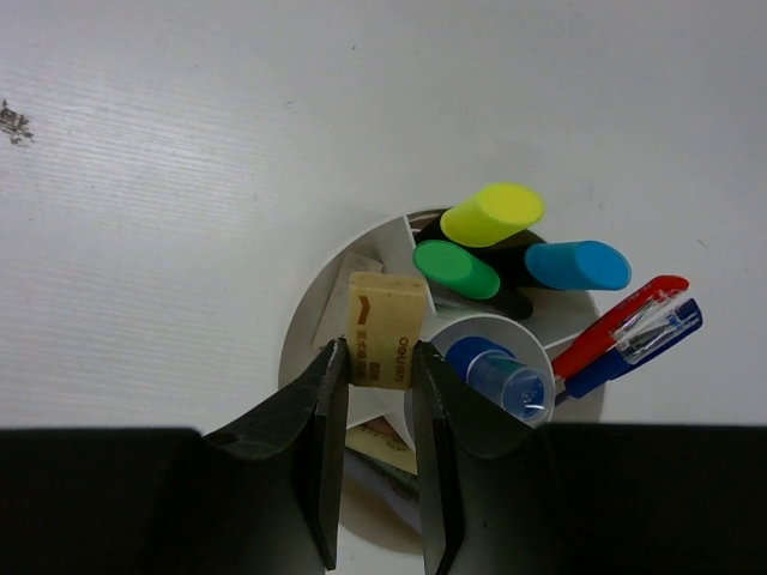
The beige eraser seen at (385, 312) measures 2.1 cm across.
Seen from the camera, the beige eraser seen at (385, 312) lies at a depth of 13.4 cm.
The length of the beige eraser seen at (385, 312) is about 3.4 cm.
The distance between the lens and the organizer is 19.3 cm.
